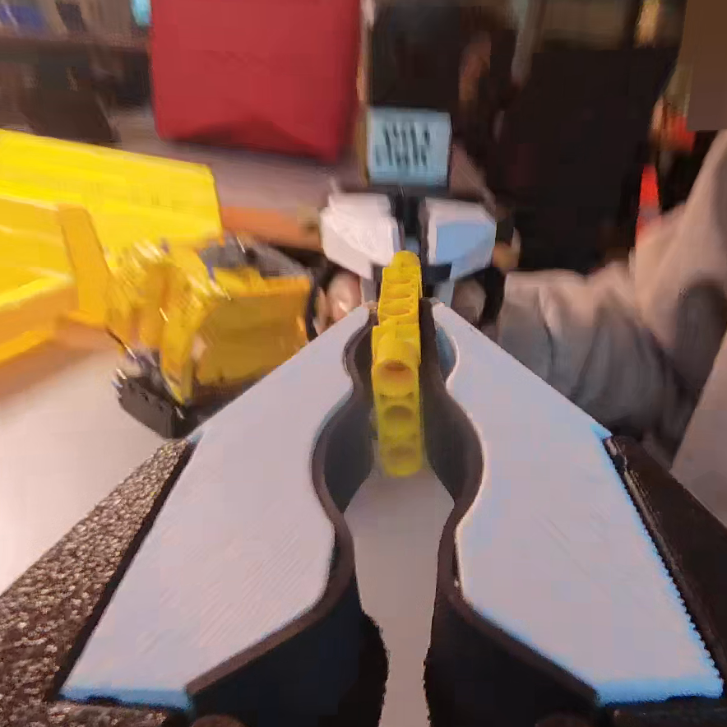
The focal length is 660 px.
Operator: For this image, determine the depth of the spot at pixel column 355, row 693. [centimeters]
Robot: It's about 26.1 cm away.
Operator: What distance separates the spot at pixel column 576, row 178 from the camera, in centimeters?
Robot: Around 121.8 cm.
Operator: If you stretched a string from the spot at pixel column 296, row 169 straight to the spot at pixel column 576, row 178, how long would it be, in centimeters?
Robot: They're about 52.2 cm apart.
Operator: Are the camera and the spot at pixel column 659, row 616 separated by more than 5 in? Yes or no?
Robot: no
